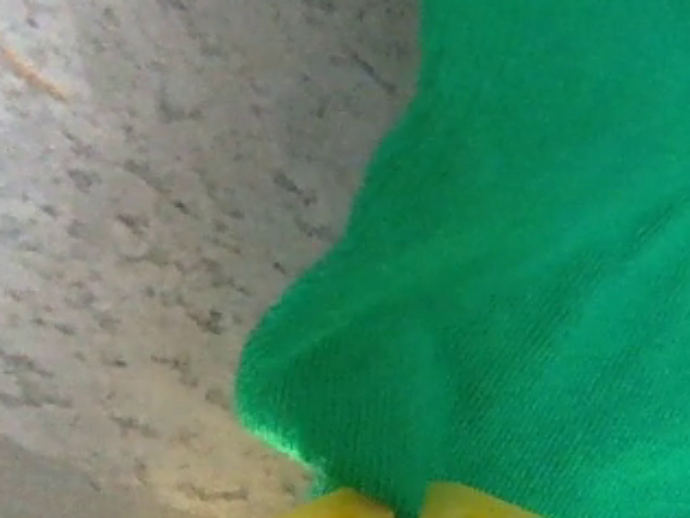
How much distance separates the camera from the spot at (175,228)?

80 mm from the camera.

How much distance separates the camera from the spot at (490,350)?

90 mm from the camera.

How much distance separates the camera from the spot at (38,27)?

72 mm from the camera.

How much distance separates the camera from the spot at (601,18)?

77 mm from the camera.

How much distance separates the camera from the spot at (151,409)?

87 mm from the camera.

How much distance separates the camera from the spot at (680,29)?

78 mm from the camera.

